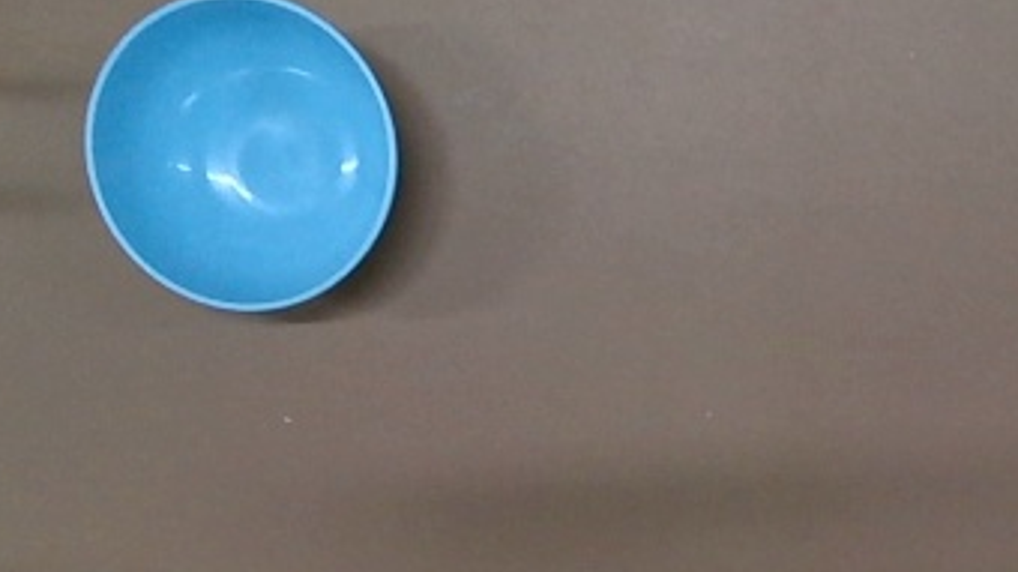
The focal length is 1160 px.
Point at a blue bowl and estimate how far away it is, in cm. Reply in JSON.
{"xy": [241, 139], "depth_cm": 53.8}
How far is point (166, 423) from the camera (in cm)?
57.2
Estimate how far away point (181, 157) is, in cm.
53.0
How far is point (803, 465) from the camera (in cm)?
57.1
